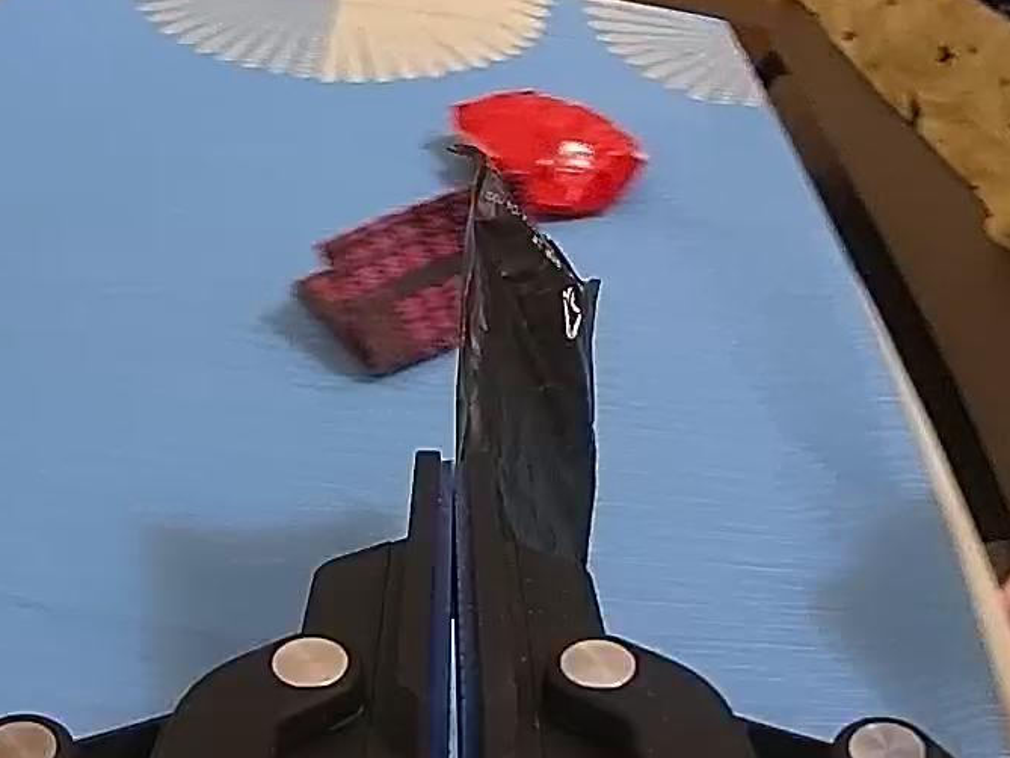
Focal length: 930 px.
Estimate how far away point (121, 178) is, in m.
0.373
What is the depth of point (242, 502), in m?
0.250
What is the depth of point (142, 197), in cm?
36.4
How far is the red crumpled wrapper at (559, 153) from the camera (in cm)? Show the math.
True size ≈ 7.4 cm
Edge pixels: (497, 94), (614, 206)
Size in pixels = √((614 − 497)² + (206 − 94)²) = 162 px
Distance = focal length × true size / size in pixels = 930 × 7.4 / 162 = 42.5 cm
